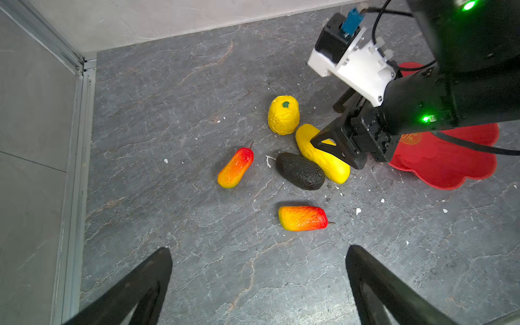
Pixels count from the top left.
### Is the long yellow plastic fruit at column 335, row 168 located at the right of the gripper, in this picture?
Yes.

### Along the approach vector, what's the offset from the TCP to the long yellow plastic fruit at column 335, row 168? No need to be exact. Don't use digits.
Twenty-two centimetres.

